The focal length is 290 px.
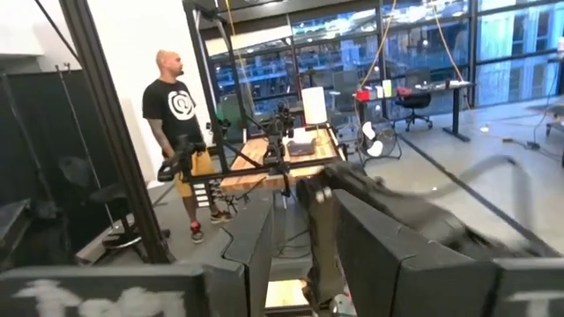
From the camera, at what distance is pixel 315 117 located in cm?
228.5

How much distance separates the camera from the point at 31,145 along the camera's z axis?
2.34 metres

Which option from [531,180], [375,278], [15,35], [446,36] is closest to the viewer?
[375,278]

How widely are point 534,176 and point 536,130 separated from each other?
4.895ft

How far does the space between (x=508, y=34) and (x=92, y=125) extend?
6145 millimetres

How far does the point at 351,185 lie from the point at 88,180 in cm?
290.9

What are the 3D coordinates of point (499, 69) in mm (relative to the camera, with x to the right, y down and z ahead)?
(3735, -1478, 4825)

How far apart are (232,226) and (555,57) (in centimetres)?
653.2

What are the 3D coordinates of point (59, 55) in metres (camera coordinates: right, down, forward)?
(-2.817, -1.279, 3.625)

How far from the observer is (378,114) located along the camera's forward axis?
4485 mm

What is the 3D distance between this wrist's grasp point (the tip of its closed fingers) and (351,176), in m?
0.36

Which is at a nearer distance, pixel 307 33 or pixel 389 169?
pixel 389 169

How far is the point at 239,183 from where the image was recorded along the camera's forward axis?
5.641 ft

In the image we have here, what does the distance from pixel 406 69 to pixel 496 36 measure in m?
1.62

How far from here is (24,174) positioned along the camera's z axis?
2285mm

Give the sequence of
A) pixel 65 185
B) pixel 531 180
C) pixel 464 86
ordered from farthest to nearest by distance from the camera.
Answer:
pixel 464 86 > pixel 531 180 > pixel 65 185

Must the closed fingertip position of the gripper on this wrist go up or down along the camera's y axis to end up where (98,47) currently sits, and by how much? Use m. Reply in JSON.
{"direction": "up", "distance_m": 0.217}

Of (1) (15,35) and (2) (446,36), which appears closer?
(1) (15,35)

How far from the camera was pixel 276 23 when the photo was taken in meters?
4.42

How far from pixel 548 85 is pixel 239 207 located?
583.7cm

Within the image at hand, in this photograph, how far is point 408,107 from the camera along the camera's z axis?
4772 millimetres

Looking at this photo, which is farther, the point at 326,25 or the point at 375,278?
the point at 326,25

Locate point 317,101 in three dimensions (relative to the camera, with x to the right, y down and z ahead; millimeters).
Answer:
(296, -425, 2250)

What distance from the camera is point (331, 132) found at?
2405 mm

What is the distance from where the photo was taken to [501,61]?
15.675 feet

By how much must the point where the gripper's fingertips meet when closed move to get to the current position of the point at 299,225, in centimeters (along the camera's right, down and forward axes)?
(14.7, 55.4, 224.2)

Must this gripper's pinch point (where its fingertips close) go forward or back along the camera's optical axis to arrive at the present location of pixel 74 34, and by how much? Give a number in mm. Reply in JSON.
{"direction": "forward", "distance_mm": 393}
